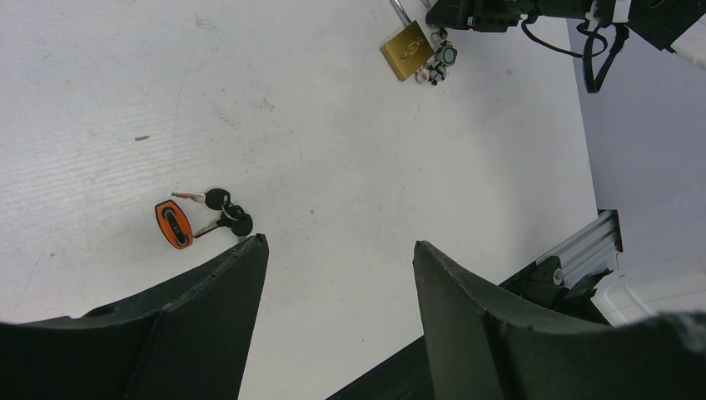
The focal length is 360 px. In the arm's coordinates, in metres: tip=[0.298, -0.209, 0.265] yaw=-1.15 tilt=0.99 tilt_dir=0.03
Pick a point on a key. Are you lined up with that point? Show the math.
Key: at (216, 197)
Going straight down, the gripper lands at: (226, 219)
Gap right in the picture ≈ -0.009 m
Gap up in the picture ≈ 0.022 m
Picture right, in the arm's axes = (cos(yaw), sin(yaw)) = (cos(-1.15), sin(-1.15)) = (0.408, -0.913)
Picture up, in the arm's axes = (-sin(yaw), cos(yaw)) = (0.913, 0.408)
Move = gap right × picture right + gap up × picture up = -0.009 × (0.408, -0.913) + 0.022 × (0.913, 0.408) = (0.016, 0.017) m
Target = tip + move = (0.298, -0.209) + (0.016, 0.017) = (0.314, -0.192) m
Distance to move = √(0.016² + 0.017²) = 0.023 m
Lined up (within 0.02 m)? 0.023 ≥ 0.02, so no
